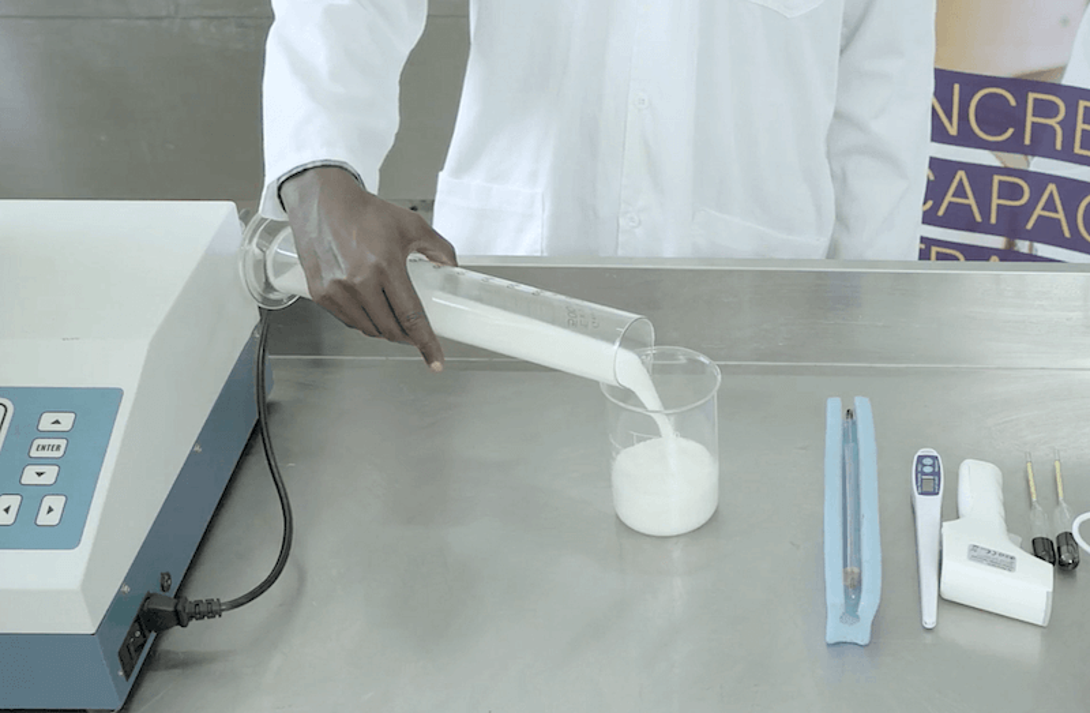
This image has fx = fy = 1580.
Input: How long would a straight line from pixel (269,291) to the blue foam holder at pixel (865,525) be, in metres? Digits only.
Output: 0.54
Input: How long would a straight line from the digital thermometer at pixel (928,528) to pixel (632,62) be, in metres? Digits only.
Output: 0.62
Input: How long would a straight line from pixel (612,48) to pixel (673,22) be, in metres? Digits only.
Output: 0.08
